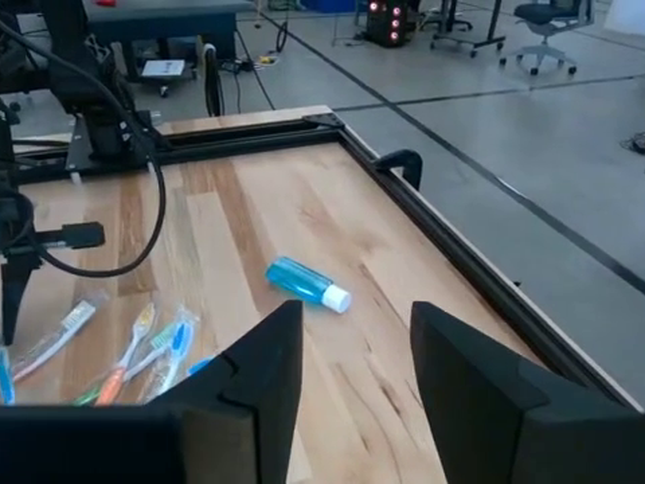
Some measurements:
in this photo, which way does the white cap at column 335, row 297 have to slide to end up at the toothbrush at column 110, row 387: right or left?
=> left
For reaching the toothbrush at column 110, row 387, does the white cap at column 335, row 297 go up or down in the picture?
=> down
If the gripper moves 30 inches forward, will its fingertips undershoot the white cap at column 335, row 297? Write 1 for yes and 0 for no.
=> 0
